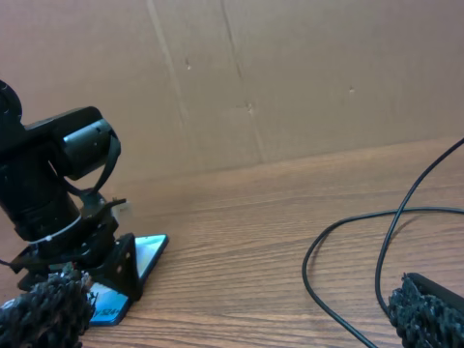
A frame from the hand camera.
Q: How far does the arm still need to advance before the fingertips are even with the phone? Answer in centimetres. Number only.
A: 20.2
Q: How big a vertical shift, in the end effector's frame, aims the gripper at the phone? Answer in centimetres.
A: 22.9 down
Q: Looking at this frame, should the TCP go left to align with the phone?
A: yes
